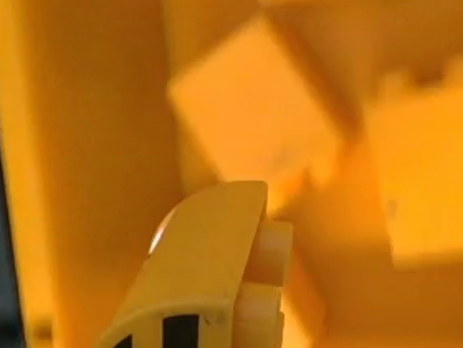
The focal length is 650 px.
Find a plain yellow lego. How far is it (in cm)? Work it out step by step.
Position in the image: (257, 116)
Edge pixels: (213, 52), (303, 184)
Size in the image = sqrt((303 - 213)^2 + (184 - 52)^2) = 160 px
True size ≈ 4.1 cm
Distance = focal length * true size / size in the image = 650 * 4.1 / 160 = 16.7 cm
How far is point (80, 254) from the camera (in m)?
0.148
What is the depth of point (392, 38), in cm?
17.7
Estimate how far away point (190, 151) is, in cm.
20.2
